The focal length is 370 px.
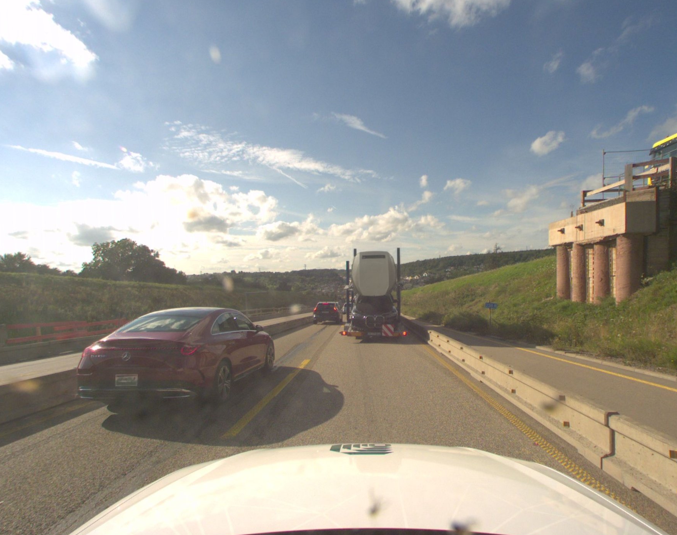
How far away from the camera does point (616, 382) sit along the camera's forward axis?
253 inches

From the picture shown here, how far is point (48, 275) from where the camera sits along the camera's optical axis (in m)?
65.0

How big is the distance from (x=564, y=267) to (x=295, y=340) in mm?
14724

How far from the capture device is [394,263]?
47.4 ft

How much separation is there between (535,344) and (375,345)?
531cm

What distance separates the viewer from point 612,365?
8035mm

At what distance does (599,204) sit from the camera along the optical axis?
1751 centimetres

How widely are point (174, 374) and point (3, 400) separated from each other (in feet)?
7.66

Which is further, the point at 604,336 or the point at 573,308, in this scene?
the point at 573,308

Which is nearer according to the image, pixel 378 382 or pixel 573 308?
pixel 378 382

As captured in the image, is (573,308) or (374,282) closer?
(374,282)

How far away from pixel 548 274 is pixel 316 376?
22.4 meters

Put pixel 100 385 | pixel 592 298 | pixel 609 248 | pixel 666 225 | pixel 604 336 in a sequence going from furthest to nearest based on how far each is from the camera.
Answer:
pixel 592 298 > pixel 609 248 > pixel 666 225 > pixel 604 336 > pixel 100 385

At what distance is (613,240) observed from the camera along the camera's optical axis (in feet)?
52.0

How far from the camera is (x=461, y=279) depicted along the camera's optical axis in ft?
231

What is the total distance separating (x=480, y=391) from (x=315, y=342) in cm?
912

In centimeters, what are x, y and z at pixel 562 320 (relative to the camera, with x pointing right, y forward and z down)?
(896, 1431, 207)

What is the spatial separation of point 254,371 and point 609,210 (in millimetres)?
16132

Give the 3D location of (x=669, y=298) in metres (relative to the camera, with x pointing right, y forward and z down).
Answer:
(11.47, 12.33, 1.06)

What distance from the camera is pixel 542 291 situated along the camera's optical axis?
2104 centimetres

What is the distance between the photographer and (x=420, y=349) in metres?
11.6

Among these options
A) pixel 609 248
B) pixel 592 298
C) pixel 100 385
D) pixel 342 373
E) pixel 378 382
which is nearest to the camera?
pixel 100 385

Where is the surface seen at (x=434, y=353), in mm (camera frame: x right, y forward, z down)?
(2826, 10600, 2488)
